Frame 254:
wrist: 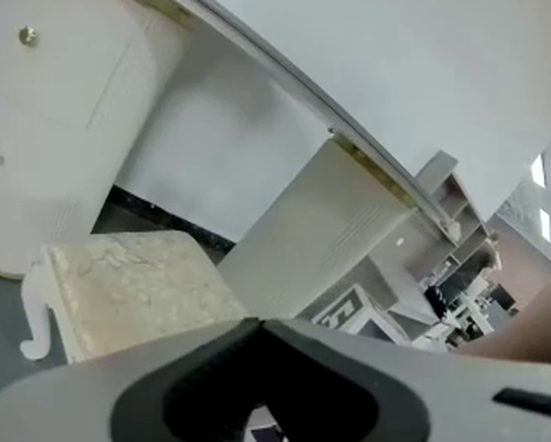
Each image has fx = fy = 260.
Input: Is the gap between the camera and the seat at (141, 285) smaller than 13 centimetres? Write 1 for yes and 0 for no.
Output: 0
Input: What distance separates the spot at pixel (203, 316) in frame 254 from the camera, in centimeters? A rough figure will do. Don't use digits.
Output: Thirty-five centimetres
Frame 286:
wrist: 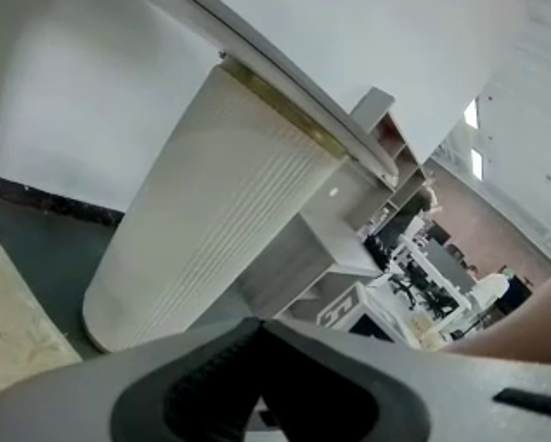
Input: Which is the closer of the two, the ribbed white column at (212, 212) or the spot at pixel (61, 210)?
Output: The ribbed white column at (212, 212)
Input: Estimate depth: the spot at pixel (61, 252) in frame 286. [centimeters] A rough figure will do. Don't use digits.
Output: Sixty-six centimetres
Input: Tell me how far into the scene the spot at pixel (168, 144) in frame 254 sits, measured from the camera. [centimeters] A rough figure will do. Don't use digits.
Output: Eighty-five centimetres
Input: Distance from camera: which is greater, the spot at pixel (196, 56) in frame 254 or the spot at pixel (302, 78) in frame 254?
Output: The spot at pixel (196, 56) in frame 254
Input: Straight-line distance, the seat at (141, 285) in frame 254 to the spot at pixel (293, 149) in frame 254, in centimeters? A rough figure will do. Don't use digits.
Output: Eighty centimetres
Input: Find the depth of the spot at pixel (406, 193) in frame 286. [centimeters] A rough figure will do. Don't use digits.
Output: One hundred sixty-three centimetres
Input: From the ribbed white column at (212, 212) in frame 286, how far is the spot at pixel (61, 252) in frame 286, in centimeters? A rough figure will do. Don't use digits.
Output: Sixty centimetres
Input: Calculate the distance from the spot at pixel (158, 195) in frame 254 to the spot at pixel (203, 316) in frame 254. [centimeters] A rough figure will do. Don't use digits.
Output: Seventy-four centimetres
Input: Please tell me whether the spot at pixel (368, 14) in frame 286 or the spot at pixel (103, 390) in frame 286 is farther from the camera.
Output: The spot at pixel (368, 14) in frame 286
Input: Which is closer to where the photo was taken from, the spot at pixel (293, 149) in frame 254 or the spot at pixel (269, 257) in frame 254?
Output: The spot at pixel (269, 257) in frame 254
